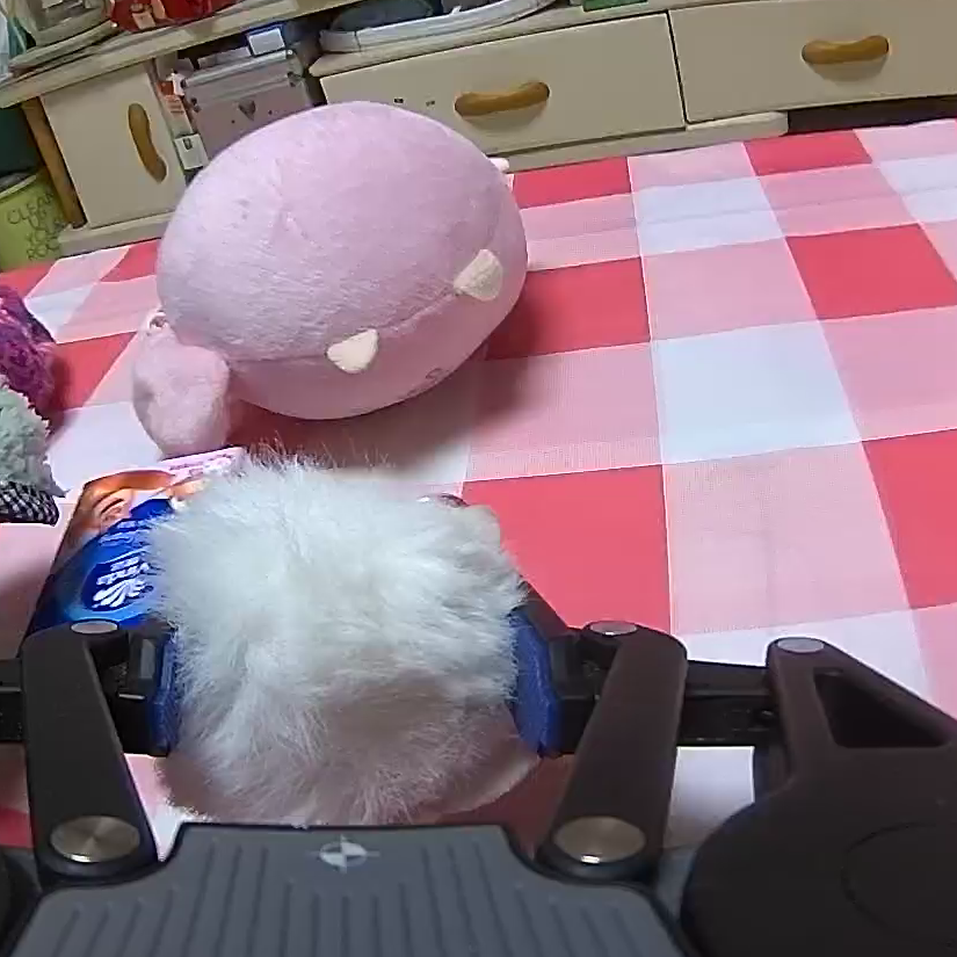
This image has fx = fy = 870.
After rotating the image 180 degrees, would the white fluffy pompom be shown higher than the pink plush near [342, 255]? Answer: Yes
If they were matching objects, which would take up fewer pixels in this wrist-camera shot, the white fluffy pompom or the pink plush? Answer: The pink plush
